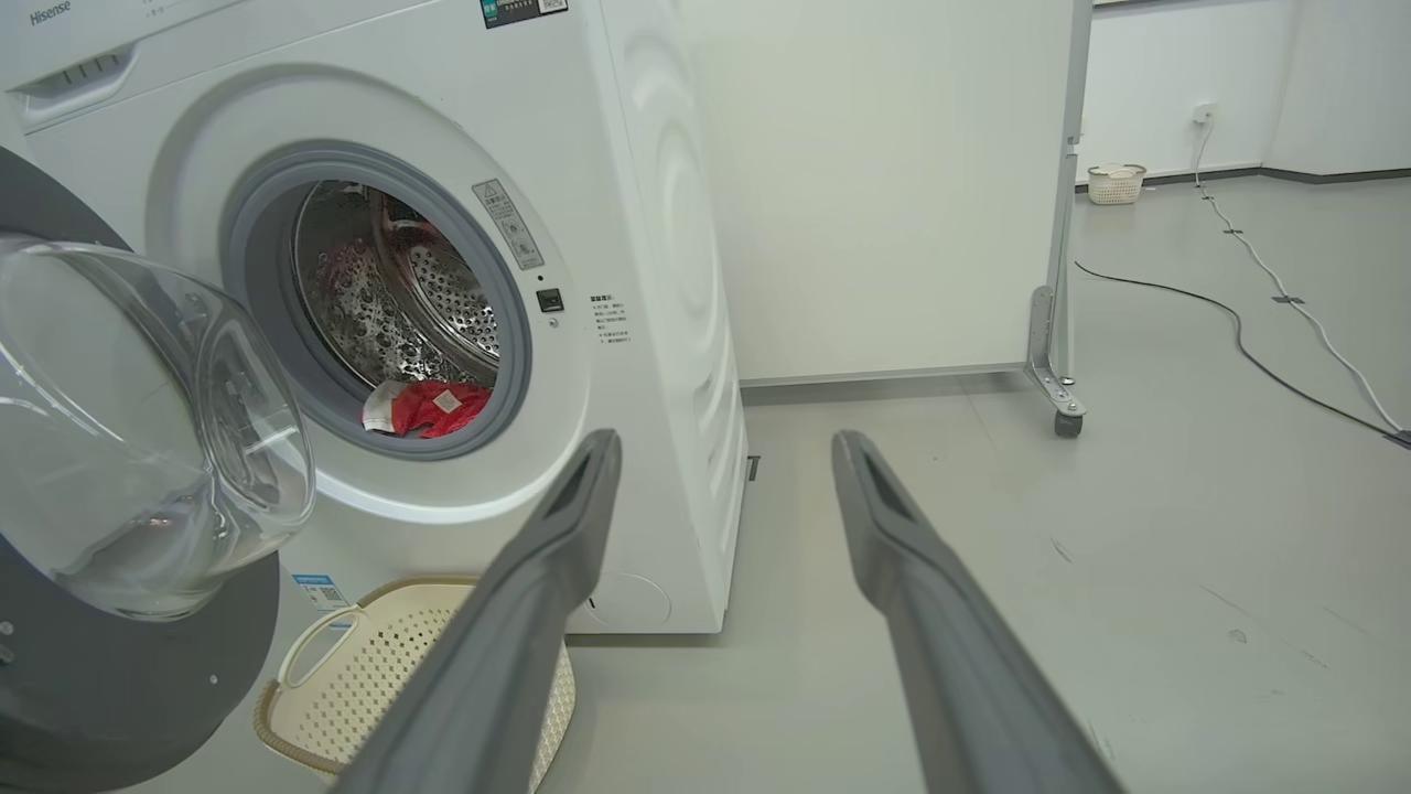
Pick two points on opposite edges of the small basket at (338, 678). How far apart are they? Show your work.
Actual size ≈ 22.2 cm
Edge pixels: (284, 755), (409, 580)
Size in the image = √((409 − 284)² + (755 − 580)²) = 215 px
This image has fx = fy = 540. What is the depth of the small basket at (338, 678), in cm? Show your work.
Depth = focal length × actual size / size in the image = 540 × 22.2 / 215 = 55.8 cm
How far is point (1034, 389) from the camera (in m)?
1.039
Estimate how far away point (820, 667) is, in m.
0.605
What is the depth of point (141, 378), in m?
0.362
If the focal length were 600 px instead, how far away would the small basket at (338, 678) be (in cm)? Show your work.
Depth = focal length × actual size / size in the image = 600 × 22.2 / 215 = 62.0 cm
